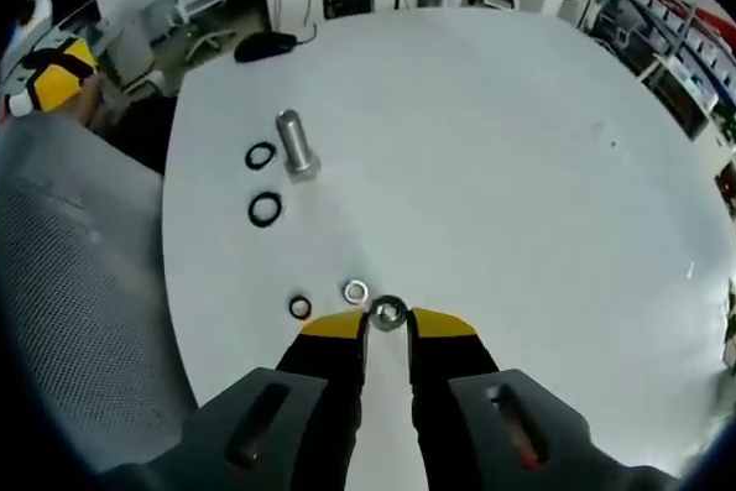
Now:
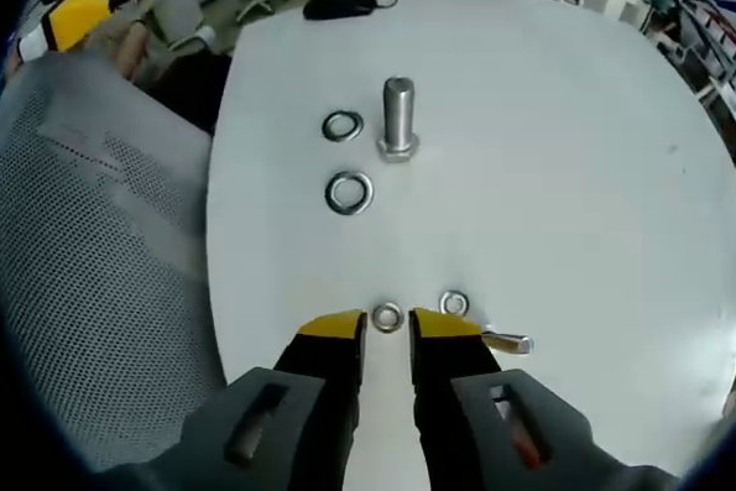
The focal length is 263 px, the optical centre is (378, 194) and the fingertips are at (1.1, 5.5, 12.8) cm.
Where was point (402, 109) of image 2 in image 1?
[294, 136]
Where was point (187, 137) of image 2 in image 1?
[142, 178]
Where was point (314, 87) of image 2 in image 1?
[242, 123]
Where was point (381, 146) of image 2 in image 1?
[289, 168]
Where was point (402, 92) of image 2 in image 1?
[289, 122]
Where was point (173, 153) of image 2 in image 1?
[132, 192]
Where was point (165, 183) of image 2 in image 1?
[126, 216]
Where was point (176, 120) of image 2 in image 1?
[132, 163]
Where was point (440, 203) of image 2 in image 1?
[340, 209]
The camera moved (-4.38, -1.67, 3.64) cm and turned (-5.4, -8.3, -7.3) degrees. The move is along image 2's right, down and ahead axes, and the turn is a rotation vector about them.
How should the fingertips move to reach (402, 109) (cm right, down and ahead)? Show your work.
Match in image 1: (294, 136)
Lens distortion: too large to triangulate
Depth ≈ 15.5 cm
Right of the camera ≈ 1.5 cm
Down from the camera ≈ -5.2 cm
From the fingertips = (right, down, depth) - fingertips = (1.5, -5.2, 15.5) - (1.1, 5.5, 12.8) = (0.4, -10.7, 2.7) cm
Between the fingers? no
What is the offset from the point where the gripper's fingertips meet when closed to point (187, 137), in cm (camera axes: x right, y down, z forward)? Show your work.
Match in image 1: (142, 178)
Lens distortion: too large to triangulate
Depth ≈ 20.4 cm
Right of the camera ≈ -18.8 cm
Down from the camera ≈ -5.6 cm
From the fingertips = (right, down, depth) - fingertips = (-18.8, -5.6, 20.4) - (1.1, 5.5, 12.8) = (-19.9, -11.1, 7.6) cm
Between the fingers? no
